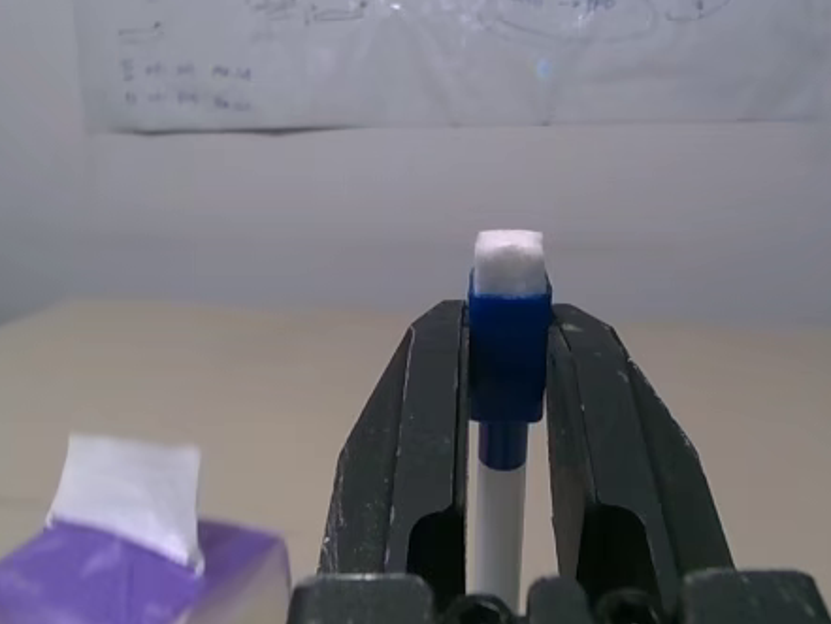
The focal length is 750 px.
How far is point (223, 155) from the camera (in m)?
1.486
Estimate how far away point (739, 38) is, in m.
1.300
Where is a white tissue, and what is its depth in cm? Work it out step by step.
Location: (130, 489)
Edges: (126, 537), (152, 443)
Size in pixels = sqrt((152 - 126)**2 + (537 - 443)**2) = 98 px
Actual size ~ 4.8 cm
Distance = focal length * actual size / size in pixels = 750 * 4.8 / 98 = 36.7 cm
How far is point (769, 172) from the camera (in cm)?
133.4
